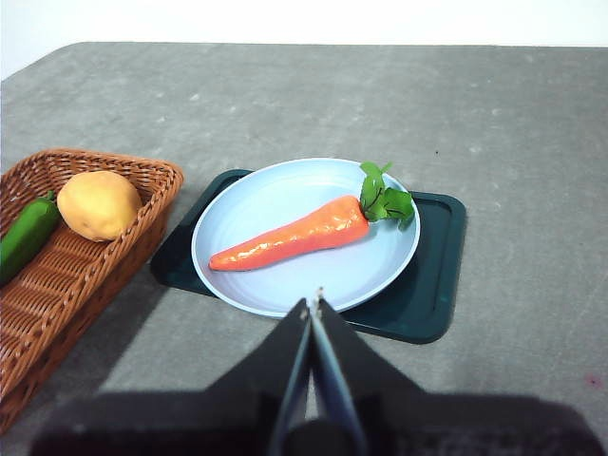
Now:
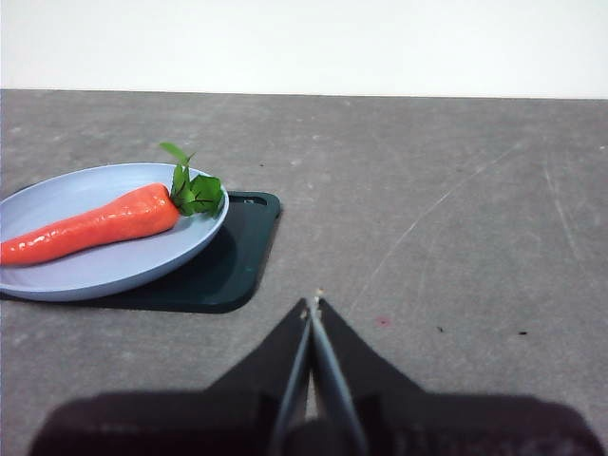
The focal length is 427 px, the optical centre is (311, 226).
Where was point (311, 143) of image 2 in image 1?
[491, 122]
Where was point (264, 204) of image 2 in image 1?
[448, 211]
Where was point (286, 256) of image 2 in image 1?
[477, 281]
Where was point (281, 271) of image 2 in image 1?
[474, 299]
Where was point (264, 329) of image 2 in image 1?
[464, 369]
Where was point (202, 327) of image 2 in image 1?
[403, 357]
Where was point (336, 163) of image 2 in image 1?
[524, 153]
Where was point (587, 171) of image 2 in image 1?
out of view
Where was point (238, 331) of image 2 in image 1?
[439, 367]
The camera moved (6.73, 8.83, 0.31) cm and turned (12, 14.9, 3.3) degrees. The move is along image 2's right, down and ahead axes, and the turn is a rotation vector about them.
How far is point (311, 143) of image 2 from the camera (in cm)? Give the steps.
Same point in image 1: (491, 122)
Lens distortion: small
With the camera's turn undone = (491, 122) rotated by (-12, -14.9, -3.3) degrees = (364, 212)
Parallax in y = 212 - 143 = 69 px
Pixels from centre = 212 - 226 = -14 px
Depth = (focal length * move down - pixels from centre * move ahead) / parallax = (427 * 8.83 - (-14) * 0.31) / 69 = (3770.41 - (-4.34)) / 69 = 3774.75 / 69 = 54.7 cm
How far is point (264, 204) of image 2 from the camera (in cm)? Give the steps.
Same point in image 1: (448, 211)
Lens distortion: small
With the camera's turn undone = (448, 211) rotated by (-12, -14.9, -3.3) degrees = (335, 296)
Parallax in y = 296 - 204 = 92 px
Pixels from centre = 296 - 226 = 70 px
Depth = (focal length * move down - pixels from centre * move ahead) / parallax = (427 * 8.83 - 70 * 0.31) / 92 = (3770.41 - 21.7) / 92 = 3748.71 / 92 = 40.7 cm
